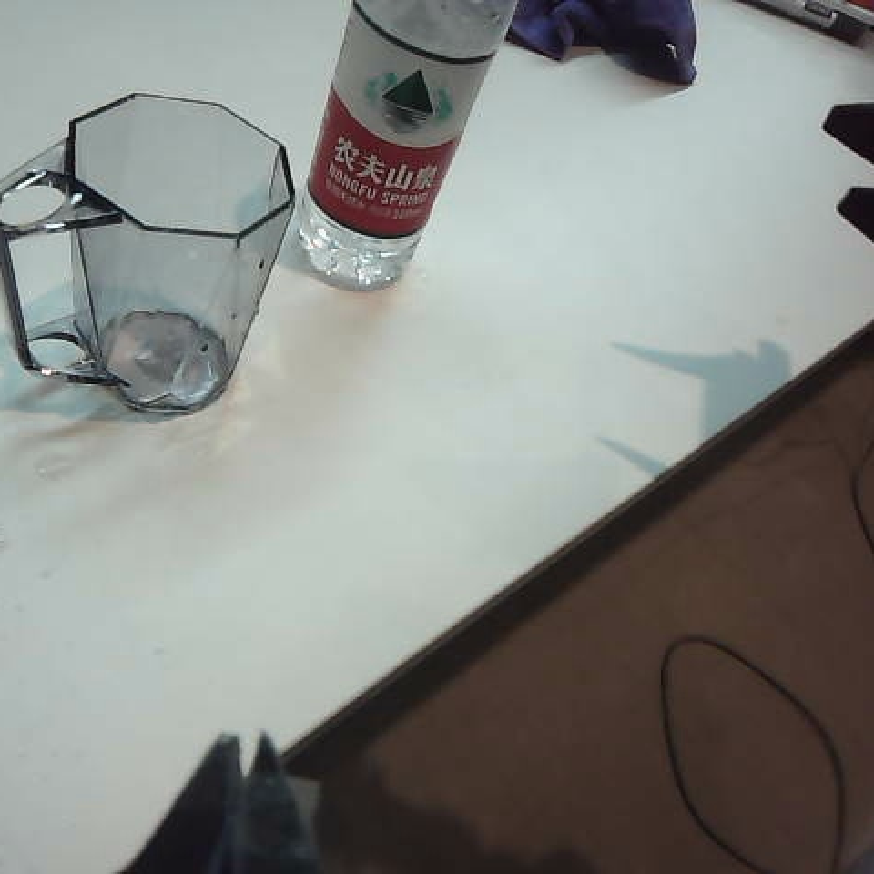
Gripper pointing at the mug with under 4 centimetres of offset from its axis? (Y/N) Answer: N
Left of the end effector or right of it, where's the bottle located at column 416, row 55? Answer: right
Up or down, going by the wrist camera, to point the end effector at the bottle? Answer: up
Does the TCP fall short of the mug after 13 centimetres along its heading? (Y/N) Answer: Y
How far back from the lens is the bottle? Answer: 33.3 centimetres
